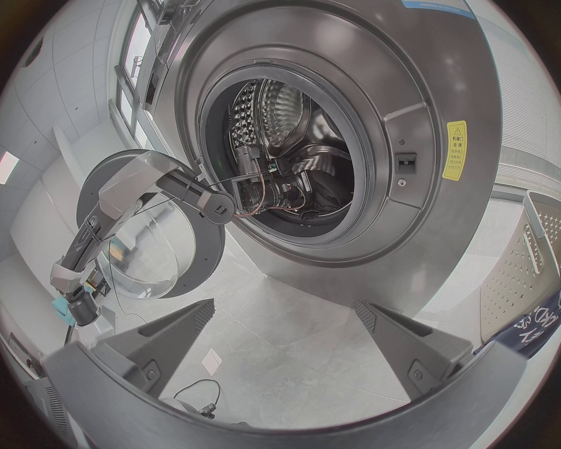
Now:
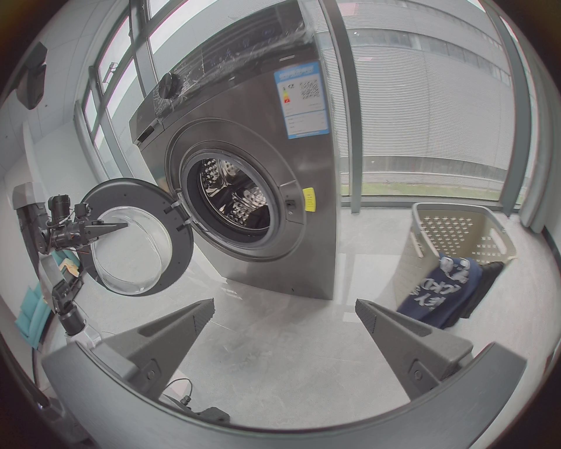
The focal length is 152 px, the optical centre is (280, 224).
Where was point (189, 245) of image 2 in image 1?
[219, 235]
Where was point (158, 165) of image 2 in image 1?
[172, 129]
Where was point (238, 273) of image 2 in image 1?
[283, 272]
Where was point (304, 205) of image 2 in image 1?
[442, 164]
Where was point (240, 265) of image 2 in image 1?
[287, 264]
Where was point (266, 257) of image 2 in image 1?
[330, 260]
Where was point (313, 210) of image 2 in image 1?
[457, 177]
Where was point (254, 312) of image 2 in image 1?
[300, 325]
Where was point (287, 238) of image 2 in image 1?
[378, 234]
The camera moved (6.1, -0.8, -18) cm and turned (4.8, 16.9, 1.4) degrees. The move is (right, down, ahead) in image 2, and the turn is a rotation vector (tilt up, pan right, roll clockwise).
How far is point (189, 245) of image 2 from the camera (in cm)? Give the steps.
Match in image 1: (219, 235)
Lens distortion: too large to triangulate
Depth ≈ 50.7 cm
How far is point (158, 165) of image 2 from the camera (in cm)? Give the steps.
Match in image 1: (172, 129)
Lens distortion: too large to triangulate
Depth ≈ 38.2 cm
